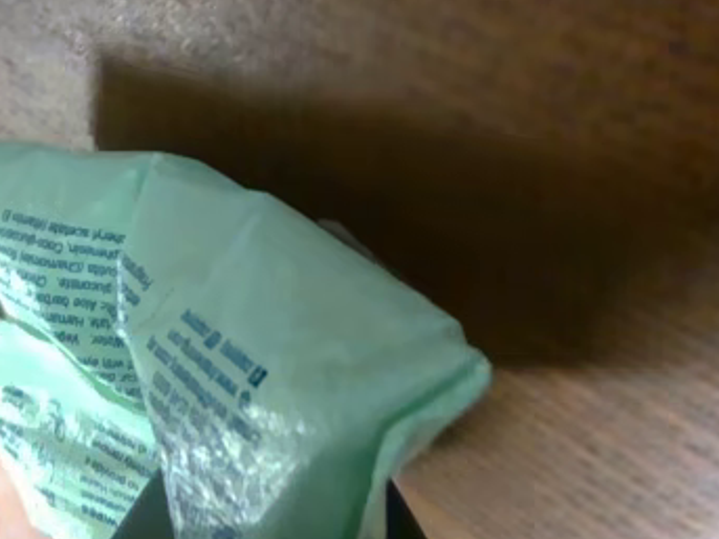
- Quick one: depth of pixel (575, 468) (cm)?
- 9.5 centimetres.
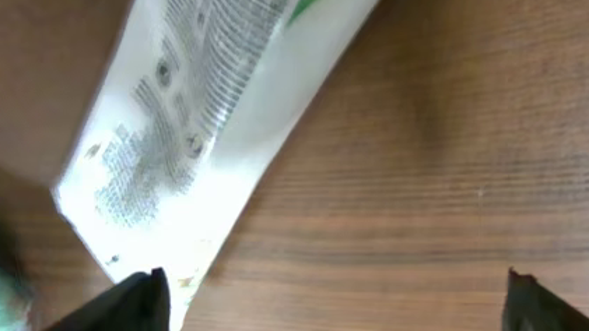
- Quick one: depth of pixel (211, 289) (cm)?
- 18.9 centimetres.
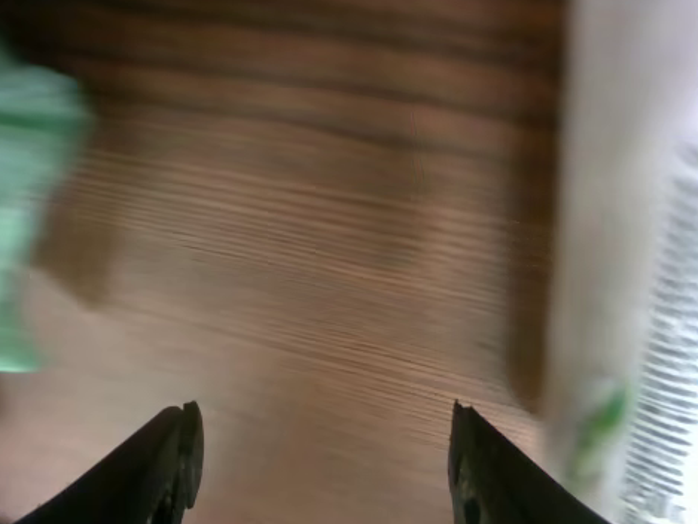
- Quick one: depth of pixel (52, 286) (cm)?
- 15.5 centimetres.
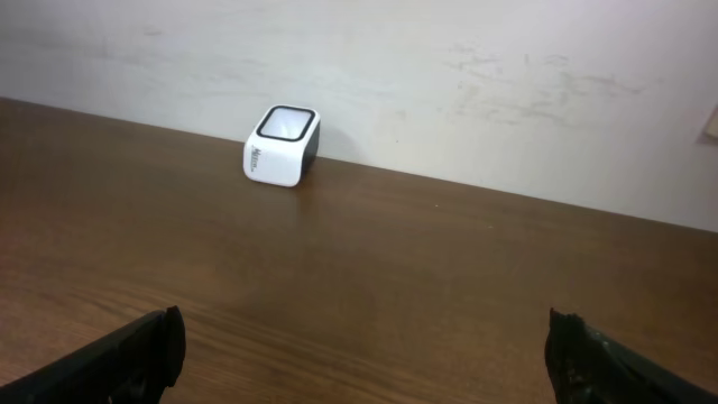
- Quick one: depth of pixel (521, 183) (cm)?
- 59.9 centimetres.
